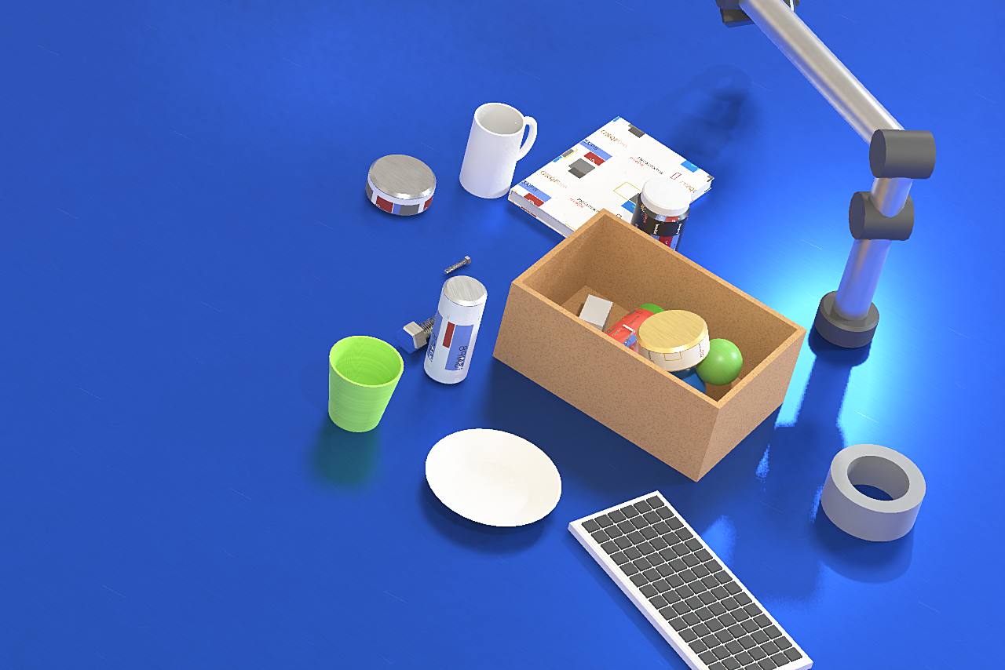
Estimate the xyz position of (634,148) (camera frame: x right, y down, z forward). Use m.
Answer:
(0.169, -0.240, 5.219)

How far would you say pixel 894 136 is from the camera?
15.906 ft

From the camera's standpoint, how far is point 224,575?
14.874 ft

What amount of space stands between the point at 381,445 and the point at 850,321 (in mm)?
653

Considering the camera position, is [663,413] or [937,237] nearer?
[663,413]

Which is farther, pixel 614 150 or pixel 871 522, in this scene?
pixel 614 150

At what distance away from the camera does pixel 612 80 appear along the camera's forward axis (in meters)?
5.348

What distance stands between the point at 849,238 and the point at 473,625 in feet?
3.023

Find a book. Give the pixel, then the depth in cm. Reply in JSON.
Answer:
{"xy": [603, 177], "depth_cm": 516.3}

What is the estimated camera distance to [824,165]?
529.9 centimetres

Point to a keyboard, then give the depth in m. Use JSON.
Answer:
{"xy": [685, 588], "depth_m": 4.636}

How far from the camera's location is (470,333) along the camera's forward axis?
4790 millimetres

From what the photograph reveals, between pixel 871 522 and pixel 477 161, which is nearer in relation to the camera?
pixel 871 522

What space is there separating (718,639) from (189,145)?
0.992 metres

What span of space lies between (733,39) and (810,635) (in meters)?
1.110

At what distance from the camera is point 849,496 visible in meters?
4.760

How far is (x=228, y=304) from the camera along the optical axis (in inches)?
191.81

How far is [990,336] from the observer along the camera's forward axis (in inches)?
200.97

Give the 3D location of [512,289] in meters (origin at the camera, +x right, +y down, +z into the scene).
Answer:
(0.012, -0.055, 4.822)
